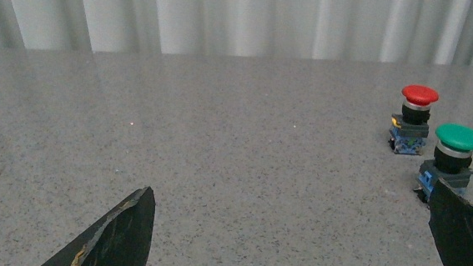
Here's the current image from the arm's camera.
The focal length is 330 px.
What is the forward (approach-axis) distance from the jaw tips to the green button? -> 16.1 centimeters
what sideways move puts the gripper in line with the green button? -> 16.5 centimeters to the right
